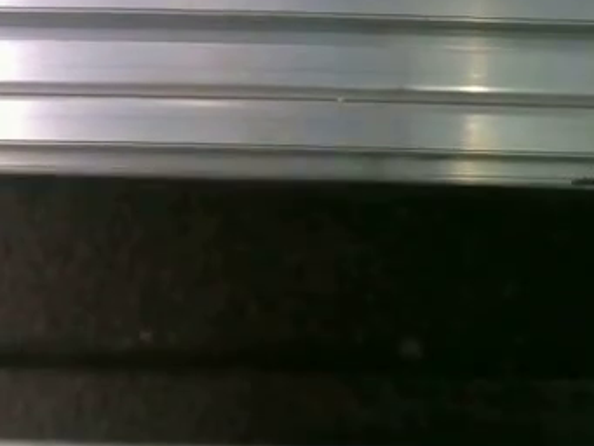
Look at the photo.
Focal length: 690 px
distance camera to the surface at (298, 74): 22.1 centimeters
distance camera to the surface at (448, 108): 22.6 centimeters
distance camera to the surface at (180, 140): 21.5 centimeters
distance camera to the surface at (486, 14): 22.6 centimeters
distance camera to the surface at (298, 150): 21.9 centimeters
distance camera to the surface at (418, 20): 22.1 centimeters
